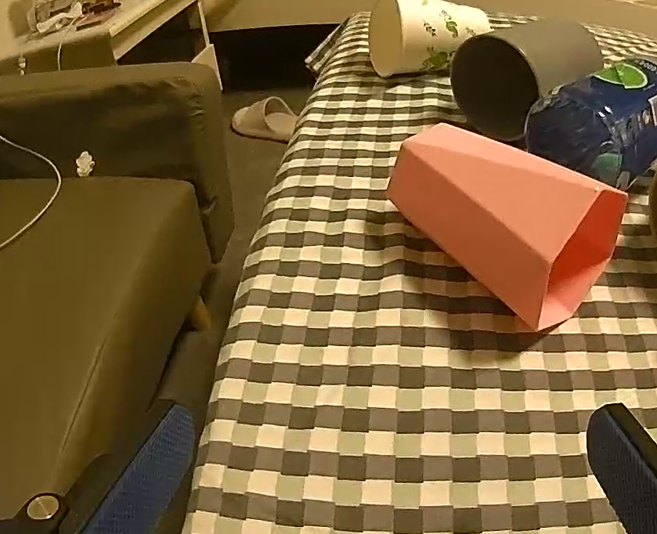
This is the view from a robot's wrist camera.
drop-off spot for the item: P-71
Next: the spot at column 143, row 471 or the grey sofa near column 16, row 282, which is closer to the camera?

The spot at column 143, row 471.

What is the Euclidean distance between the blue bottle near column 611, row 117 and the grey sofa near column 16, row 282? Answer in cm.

66.1 centimeters.

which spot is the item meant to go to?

spot P-71

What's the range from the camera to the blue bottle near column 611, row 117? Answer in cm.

19.9 centimeters.

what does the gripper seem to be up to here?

it looks like it's about to pick up one of the things lying on the checkered cloth.

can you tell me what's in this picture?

a gripper's view of a checkered cloth with a pink angular container, a grey one, a white one with green leaves and something blue and shiny lying on it, next to a dark sofa-like seat.

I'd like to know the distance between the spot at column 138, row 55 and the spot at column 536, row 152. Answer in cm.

107.1 centimeters.

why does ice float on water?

ice is less dense than liquid water because water expands as it freezes.

